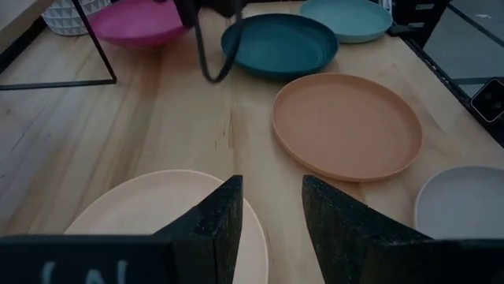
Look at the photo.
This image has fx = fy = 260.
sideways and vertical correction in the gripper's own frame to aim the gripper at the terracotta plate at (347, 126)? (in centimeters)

11.1 cm right, then 3.6 cm down

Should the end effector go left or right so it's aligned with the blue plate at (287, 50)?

right

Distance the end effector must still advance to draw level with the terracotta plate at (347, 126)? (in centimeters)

~22.5 cm

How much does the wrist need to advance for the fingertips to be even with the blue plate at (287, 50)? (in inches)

~14.9 in

